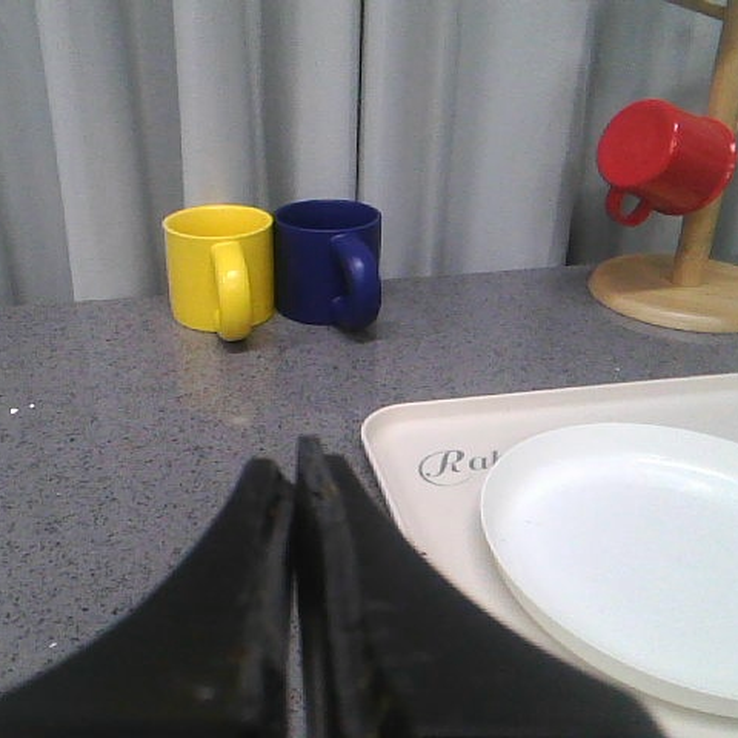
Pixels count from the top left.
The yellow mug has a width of 3.3 inches.
